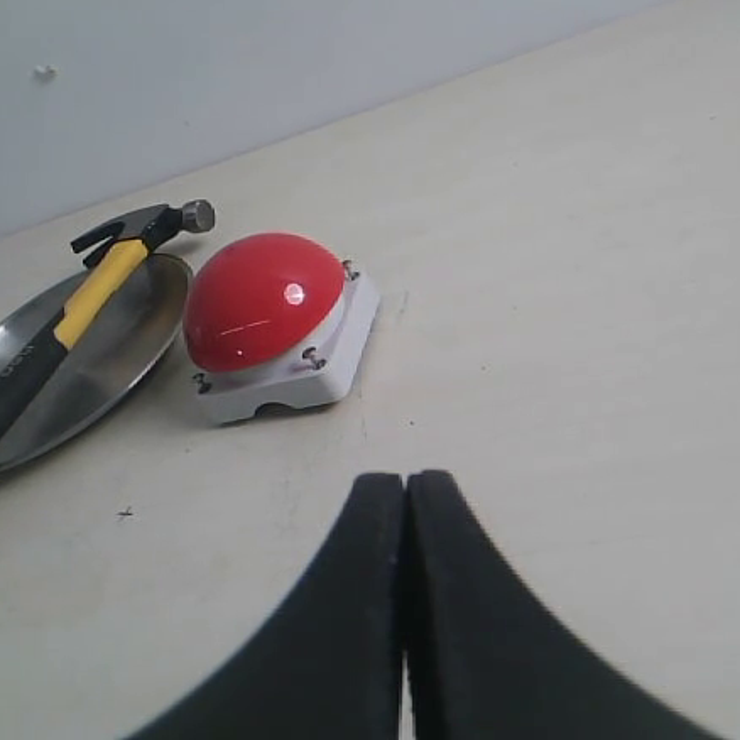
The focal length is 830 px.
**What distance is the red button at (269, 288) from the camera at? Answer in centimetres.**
Approximately 41.1 centimetres.

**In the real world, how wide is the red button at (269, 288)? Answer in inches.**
Approximately 3.4 inches.

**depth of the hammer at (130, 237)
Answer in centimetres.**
Approximately 57.8 centimetres.

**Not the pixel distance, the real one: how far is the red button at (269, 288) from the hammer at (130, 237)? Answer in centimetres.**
Approximately 21.0 centimetres.

